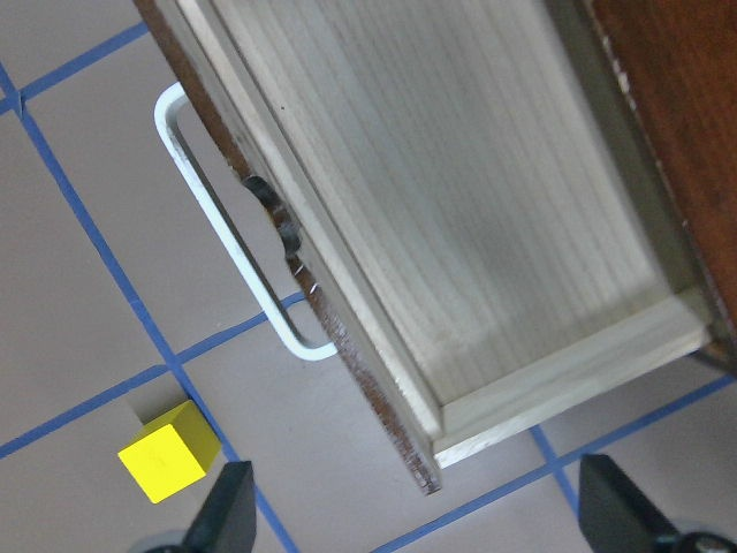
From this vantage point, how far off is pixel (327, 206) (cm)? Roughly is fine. about 30 centimetres
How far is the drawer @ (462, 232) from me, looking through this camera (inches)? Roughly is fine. about 12 inches
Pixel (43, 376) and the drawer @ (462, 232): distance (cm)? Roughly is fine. about 38 centimetres
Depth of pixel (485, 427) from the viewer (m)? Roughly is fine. about 0.29 metres
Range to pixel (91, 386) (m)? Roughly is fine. about 0.45 metres
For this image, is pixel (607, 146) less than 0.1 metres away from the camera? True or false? false
